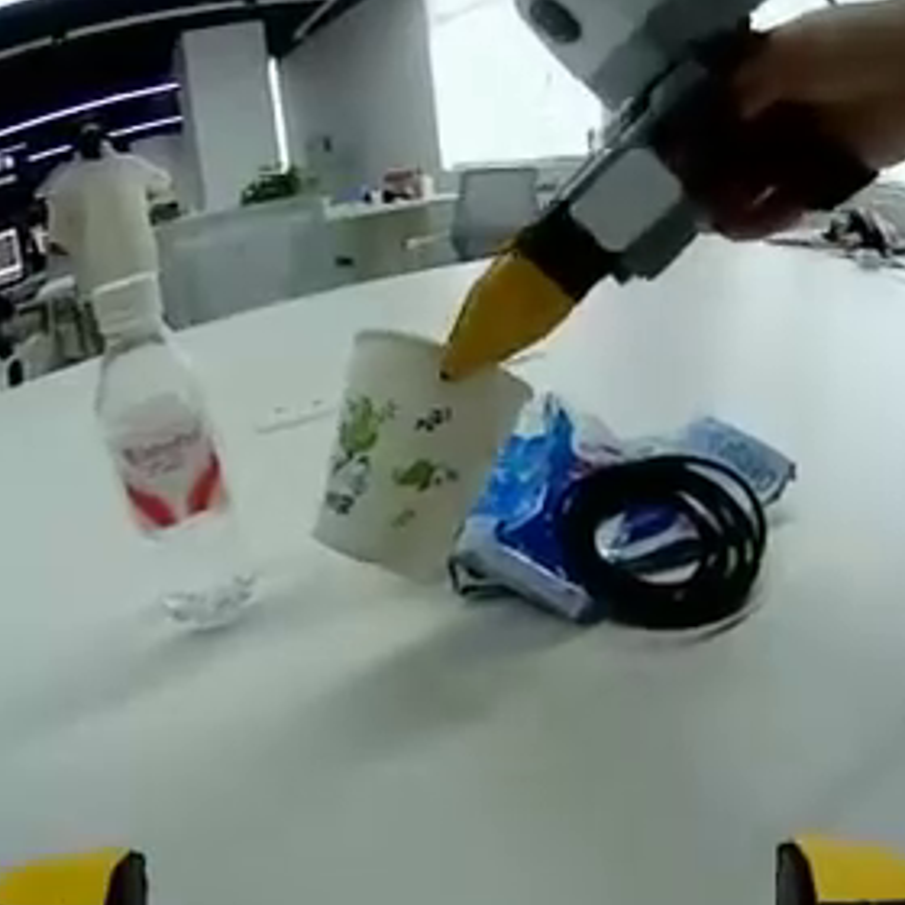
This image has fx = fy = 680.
> As the camera sees it, on which side, right or left, is the paper cup located at (415, 450) free to be touched without a sideways swipe also catching the bottle located at (150, 399)?
Right.
> Excluding the object nearer the left edge of the view, which one remains, the paper cup located at (415, 450) or the bottle located at (150, 399)?
The paper cup.
